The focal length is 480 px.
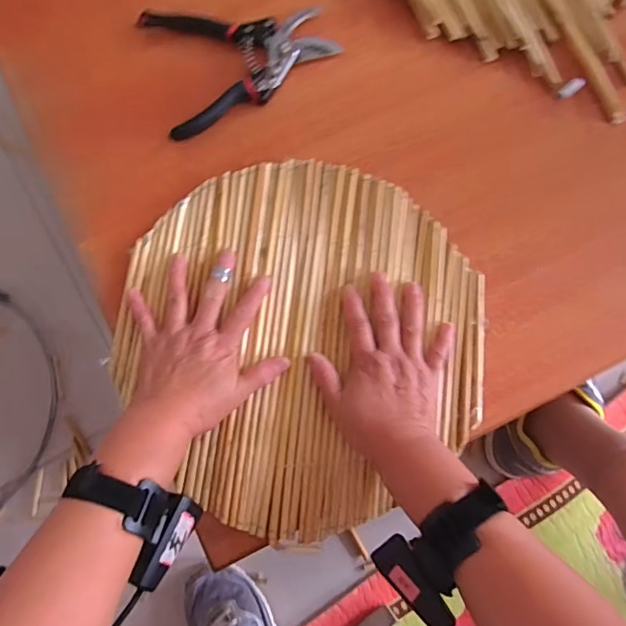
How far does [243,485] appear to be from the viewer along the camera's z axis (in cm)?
43.2

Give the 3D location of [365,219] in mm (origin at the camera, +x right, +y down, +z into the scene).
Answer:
(52, -92, 471)

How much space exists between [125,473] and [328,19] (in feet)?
1.585

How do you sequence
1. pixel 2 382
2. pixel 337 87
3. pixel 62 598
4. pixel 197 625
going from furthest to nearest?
pixel 2 382 → pixel 197 625 → pixel 337 87 → pixel 62 598

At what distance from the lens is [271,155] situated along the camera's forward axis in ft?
1.625

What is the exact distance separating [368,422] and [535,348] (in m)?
0.195

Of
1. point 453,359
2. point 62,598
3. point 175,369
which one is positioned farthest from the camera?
point 453,359

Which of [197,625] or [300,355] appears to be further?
[197,625]

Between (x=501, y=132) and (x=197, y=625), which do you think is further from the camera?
(x=197, y=625)

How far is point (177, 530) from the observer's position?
0.373 metres

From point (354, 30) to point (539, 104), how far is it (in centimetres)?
21.2

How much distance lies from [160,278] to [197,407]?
13.7cm

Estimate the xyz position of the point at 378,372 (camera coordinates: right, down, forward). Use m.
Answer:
(0.057, 0.052, 0.421)

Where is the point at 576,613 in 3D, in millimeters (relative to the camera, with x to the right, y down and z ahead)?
(155, 176, 281)

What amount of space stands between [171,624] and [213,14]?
30.63 inches

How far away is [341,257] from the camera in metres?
0.468

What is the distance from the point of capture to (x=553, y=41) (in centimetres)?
50.8

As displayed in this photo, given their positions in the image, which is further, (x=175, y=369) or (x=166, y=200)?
(x=166, y=200)

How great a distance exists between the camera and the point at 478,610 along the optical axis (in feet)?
1.046

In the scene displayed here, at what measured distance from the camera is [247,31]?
0.494 metres

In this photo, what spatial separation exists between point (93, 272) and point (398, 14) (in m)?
0.418

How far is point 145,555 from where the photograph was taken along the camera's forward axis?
350 mm

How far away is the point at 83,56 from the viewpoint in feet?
1.610
